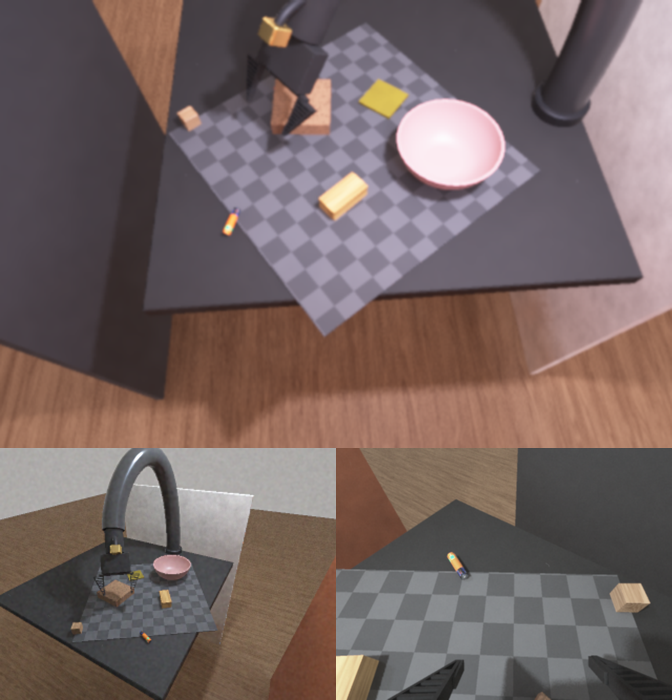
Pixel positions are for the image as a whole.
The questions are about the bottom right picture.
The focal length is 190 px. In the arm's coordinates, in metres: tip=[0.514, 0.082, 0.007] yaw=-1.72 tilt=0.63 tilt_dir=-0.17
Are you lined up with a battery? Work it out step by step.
Battery: pixel (457, 565)
Where the gripper would land, going straight down: (520, 676)
Error right in the picture ≈ -0.073 m
Error up in the picture ≈ 0.128 m
Picture right, in the arm's axes = (cos(yaw), sin(yaw)) = (cos(-1.72), sin(-1.72)) = (-0.149, -0.989)
Picture up, in the arm's axes = (-sin(yaw), cos(yaw)) = (0.989, -0.149)
Move = error right × picture right + error up × picture up = -0.073 × (-0.149, -0.989) + 0.128 × (0.989, -0.149) = (0.137, 0.053) m
Goal = tip + move = (0.514, 0.082) + (0.137, 0.053) = (0.651, 0.135) m
Distance to move = √(0.137² + 0.053²) = 0.147 m
Lined up (within 0.02 m)? 0.147 ≥ 0.02, so no
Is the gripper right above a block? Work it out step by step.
Block: pixel (629, 597)
Where the gripper would land, going straight down: (520, 676)
Error right in the picture ≈ 0.116 m
Error up in the picture ≈ 0.066 m
Picture right, in the arm's axes = (cos(yaw), sin(yaw)) = (cos(-1.72), sin(-1.72)) = (-0.149, -0.989)
Picture up, in the arm's axes = (-sin(yaw), cos(yaw)) = (0.989, -0.149)
Move = error right × picture right + error up × picture up = 0.116 × (-0.149, -0.989) + 0.066 × (0.989, -0.149) = (0.048, -0.125) m
Goal = tip + move = (0.514, 0.082) + (0.048, -0.125) = (0.562, -0.043) m
Distance to move = √(0.048² + (-0.125)²) = 0.134 m
Lined up (within 0.02 m)? 0.134 ≥ 0.02, so no
